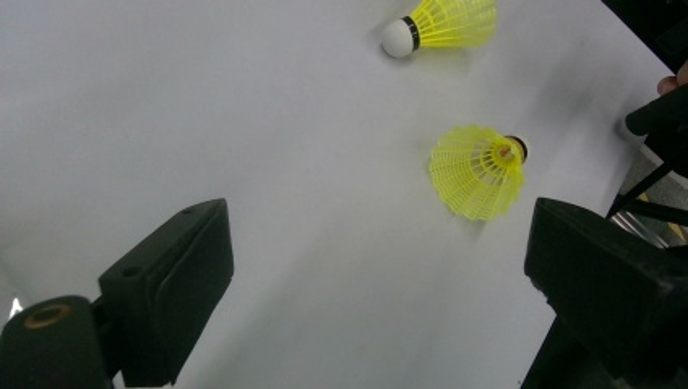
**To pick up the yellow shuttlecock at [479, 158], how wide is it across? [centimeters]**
6.1 cm

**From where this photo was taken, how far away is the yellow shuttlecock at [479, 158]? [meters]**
0.261 m

